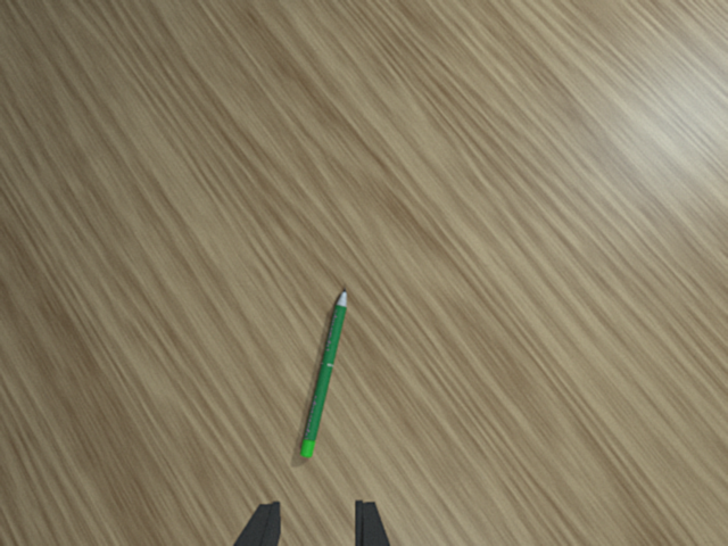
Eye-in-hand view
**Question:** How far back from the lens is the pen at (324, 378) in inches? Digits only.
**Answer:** 14.5

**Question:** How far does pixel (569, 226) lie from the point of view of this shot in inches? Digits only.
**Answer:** 15.2

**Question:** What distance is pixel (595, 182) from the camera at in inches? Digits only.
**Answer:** 15.5

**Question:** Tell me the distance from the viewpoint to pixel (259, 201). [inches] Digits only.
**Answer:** 16.0

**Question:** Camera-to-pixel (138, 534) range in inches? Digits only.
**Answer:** 14.3

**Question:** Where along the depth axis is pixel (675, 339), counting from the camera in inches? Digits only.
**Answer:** 14.4

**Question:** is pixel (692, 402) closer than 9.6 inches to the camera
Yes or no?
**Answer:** no

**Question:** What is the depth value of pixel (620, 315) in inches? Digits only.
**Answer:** 14.6

